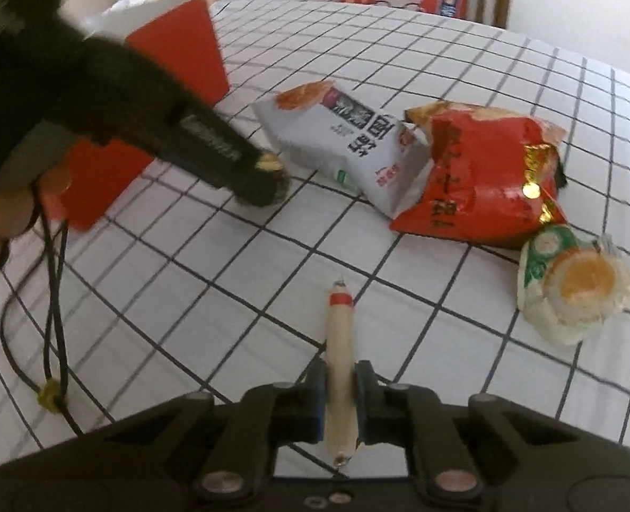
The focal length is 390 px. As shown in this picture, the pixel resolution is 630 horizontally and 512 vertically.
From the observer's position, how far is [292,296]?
202 millimetres

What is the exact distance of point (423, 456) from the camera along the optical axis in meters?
0.061

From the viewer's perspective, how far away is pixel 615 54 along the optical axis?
2.343 feet

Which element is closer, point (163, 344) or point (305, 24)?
point (163, 344)

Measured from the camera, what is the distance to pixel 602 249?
15.1cm

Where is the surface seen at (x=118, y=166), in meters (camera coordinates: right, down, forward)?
(-0.153, -0.070, 0.274)

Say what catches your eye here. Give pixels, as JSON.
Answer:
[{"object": "thin beige sausage stick", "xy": [339, 339]}]

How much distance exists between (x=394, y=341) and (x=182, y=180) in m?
0.196

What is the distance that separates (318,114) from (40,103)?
18.3 centimetres

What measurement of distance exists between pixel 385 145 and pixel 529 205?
0.296 ft

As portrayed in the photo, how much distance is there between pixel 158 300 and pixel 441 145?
0.573 ft

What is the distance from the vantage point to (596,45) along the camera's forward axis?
0.734 m

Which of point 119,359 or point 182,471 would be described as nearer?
point 182,471

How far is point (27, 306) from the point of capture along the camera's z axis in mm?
227

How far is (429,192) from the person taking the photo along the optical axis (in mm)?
185

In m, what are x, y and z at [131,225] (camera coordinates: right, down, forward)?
(-0.130, -0.022, 0.258)

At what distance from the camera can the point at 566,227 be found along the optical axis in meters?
0.162

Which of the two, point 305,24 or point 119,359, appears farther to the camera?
point 305,24
